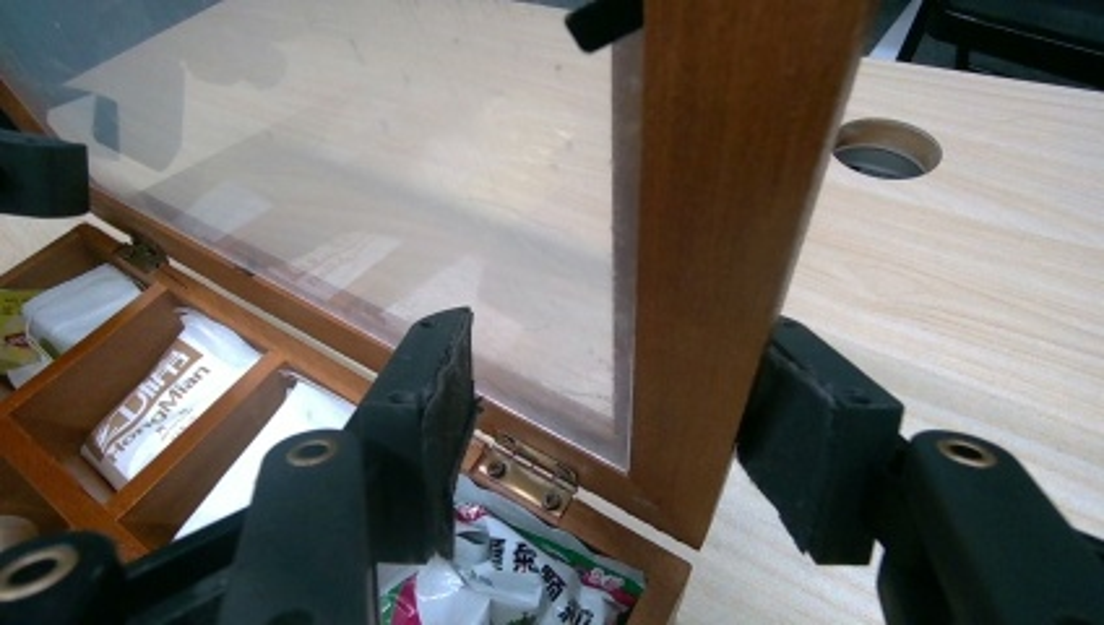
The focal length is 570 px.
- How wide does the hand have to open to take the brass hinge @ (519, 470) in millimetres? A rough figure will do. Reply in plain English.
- My estimate is 12 millimetres.
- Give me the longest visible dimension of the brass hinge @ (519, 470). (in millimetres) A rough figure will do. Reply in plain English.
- Looks like 24 millimetres.
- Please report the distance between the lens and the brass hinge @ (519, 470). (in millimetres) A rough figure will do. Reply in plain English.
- 138 millimetres, roughly.
